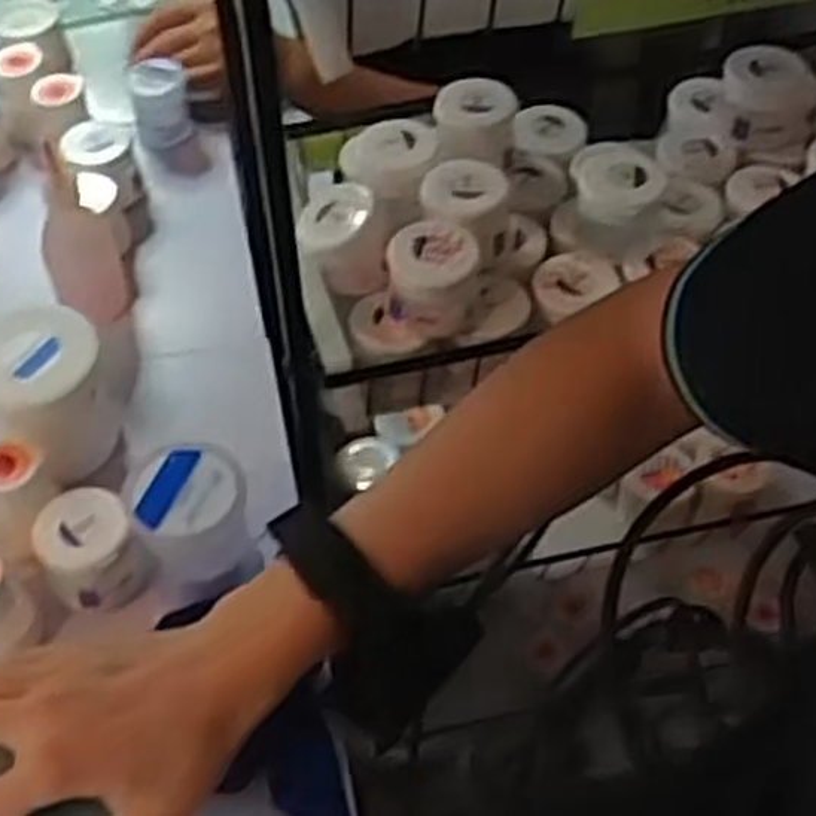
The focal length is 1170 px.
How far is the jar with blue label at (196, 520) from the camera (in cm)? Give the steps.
Opposite edges: (188, 442), (188, 598)
Actual size: about 8.4 cm
Size in the image = 598 - 442 = 156 px
Depth = focal length * actual size / size in the image = 1170 * 8.4 / 156 = 63.0 cm
